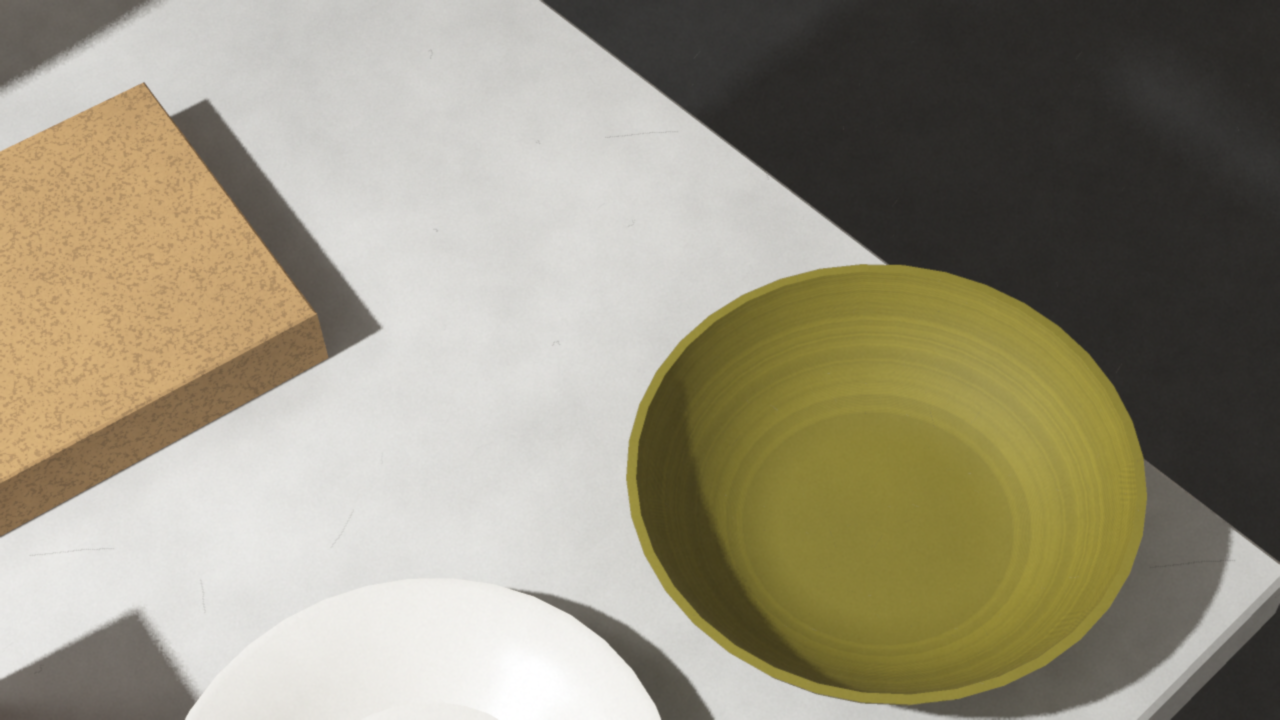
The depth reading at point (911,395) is 669 mm.
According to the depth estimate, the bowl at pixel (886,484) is 655 mm from the camera.
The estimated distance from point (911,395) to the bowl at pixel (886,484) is 33 mm.
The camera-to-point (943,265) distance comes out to 1732 mm.
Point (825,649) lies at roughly 617 mm from the camera.
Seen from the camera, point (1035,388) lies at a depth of 654 mm.
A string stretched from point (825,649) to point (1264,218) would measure 1245 mm.
